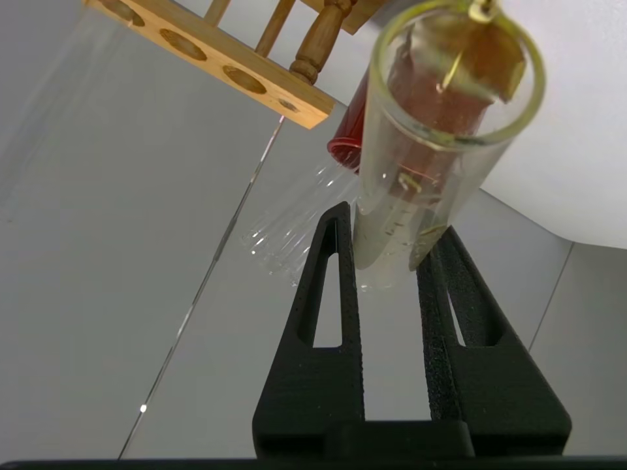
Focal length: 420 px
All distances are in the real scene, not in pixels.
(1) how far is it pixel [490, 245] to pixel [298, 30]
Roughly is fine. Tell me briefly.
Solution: Straight line: 34cm.
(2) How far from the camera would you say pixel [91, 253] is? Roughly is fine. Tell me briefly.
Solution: Maybe 40cm.
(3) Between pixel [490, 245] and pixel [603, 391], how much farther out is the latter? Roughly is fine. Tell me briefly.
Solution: 8cm, approximately.
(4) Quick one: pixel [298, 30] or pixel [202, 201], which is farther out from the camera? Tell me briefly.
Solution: I think pixel [202, 201].
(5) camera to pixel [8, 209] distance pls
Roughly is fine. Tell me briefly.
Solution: Looks like 38cm.
